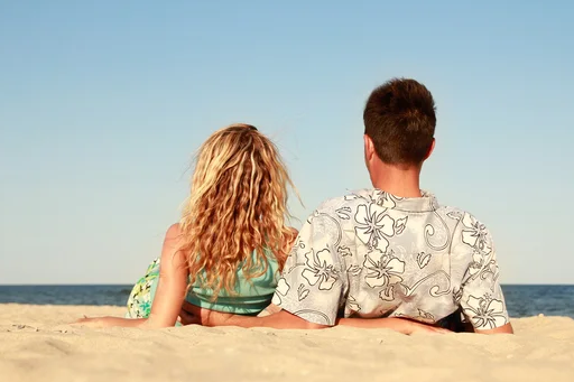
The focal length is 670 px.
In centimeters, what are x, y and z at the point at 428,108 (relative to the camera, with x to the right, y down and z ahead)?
(76, -45, 358)

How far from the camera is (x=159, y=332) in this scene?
3479mm

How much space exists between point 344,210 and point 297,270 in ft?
1.37

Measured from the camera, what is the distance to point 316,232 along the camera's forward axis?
11.9 feet

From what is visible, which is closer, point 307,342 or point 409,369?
point 409,369

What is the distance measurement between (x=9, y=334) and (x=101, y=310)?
1121cm

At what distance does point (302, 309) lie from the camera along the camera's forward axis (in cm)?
363

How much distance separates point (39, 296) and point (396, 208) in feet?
146

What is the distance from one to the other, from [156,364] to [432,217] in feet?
5.43

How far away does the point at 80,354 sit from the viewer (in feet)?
9.34

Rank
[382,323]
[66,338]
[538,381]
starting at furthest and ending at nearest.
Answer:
1. [382,323]
2. [66,338]
3. [538,381]

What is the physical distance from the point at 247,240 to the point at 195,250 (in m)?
0.33

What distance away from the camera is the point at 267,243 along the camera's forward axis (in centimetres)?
428

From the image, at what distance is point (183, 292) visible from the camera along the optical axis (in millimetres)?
4158

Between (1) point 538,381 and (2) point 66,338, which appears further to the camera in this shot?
(2) point 66,338

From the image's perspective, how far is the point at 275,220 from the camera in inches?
169

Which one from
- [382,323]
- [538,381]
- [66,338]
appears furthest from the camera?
[382,323]

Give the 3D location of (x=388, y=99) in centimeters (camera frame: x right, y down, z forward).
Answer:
(55, -50, 361)

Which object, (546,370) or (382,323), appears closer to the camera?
(546,370)

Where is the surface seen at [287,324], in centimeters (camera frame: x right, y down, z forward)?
(0, 73, 369)

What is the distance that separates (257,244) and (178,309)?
0.62 m

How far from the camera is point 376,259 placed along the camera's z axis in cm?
354

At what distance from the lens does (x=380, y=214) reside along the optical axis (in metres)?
3.56
